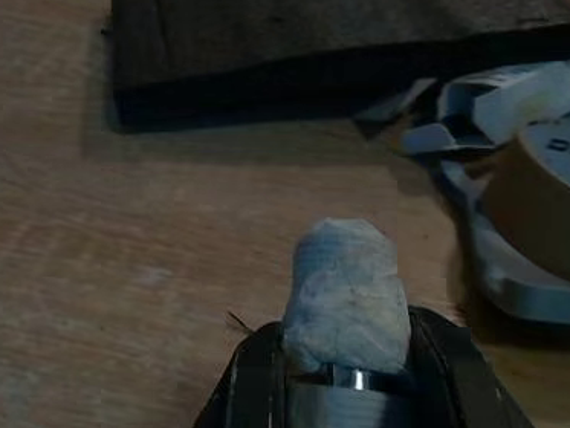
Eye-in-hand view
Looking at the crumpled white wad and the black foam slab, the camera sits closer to the crumpled white wad.
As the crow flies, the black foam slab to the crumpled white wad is nine inches.
